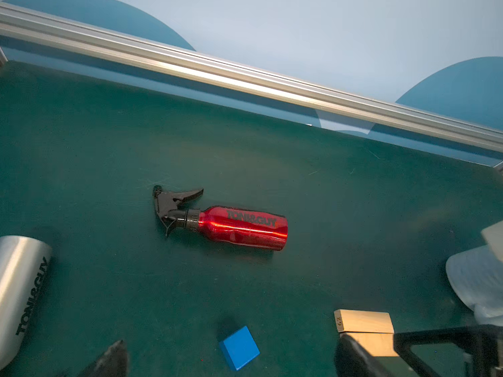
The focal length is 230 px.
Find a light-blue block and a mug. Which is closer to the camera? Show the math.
Light-blue block: pixel (238, 346), depth ≈ 23.4 cm
Mug: pixel (477, 283), depth ≈ 33.1 cm
Comparison: 23.4 < 33.1
Closer to the camera: light-blue block
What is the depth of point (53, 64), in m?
0.398
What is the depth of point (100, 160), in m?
0.336
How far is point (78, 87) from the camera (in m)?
0.396
